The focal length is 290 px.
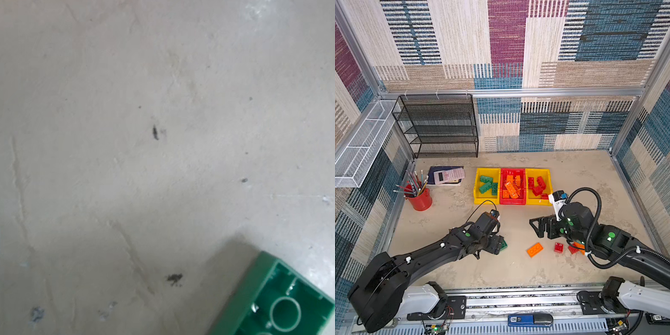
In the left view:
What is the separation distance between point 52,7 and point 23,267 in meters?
0.114

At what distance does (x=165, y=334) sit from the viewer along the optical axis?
130mm

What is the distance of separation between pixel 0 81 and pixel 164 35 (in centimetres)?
7.9

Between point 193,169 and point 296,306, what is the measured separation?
7.2cm

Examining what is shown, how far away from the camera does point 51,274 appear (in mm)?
133

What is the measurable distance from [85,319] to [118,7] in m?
0.139

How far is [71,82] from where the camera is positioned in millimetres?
142

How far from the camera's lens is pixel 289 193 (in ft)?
0.447

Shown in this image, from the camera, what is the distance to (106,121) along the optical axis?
140mm

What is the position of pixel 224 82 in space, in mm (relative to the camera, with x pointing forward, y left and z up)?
(142, -29, 39)

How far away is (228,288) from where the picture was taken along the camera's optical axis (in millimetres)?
132

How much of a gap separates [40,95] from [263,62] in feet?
0.355

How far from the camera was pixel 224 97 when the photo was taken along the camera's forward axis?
14.1 centimetres

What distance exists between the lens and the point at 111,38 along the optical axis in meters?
0.144

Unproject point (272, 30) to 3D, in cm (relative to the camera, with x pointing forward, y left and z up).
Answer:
(14.5, -5.4, 6.5)

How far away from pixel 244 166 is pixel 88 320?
99 millimetres

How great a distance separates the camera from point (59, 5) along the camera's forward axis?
14.6cm

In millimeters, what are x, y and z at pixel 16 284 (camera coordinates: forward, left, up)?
(132, 67, -50)
